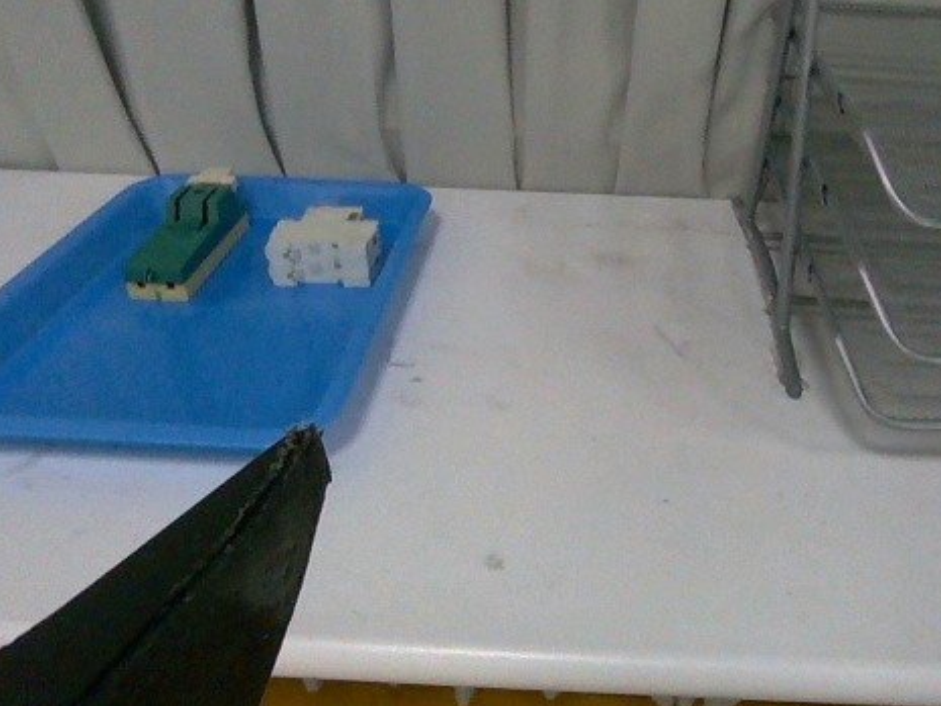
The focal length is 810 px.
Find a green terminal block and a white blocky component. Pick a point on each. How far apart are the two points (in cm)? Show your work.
Green terminal block: at (205, 225), depth ≈ 61.2 cm
White blocky component: at (330, 245), depth ≈ 58.0 cm
Gap in the image plane ≈ 10.7 cm
Depth gap = 61.2 − 58.0 = 3.2 cm
Straight-line distance = √(gap in the image plane² + depth gap²) = √(10.7² + 3.2²) = 11.2 cm
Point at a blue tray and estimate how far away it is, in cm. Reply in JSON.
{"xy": [65, 359], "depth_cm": 53.3}
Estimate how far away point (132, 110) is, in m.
0.721
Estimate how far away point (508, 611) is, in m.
0.382
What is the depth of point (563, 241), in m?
0.684
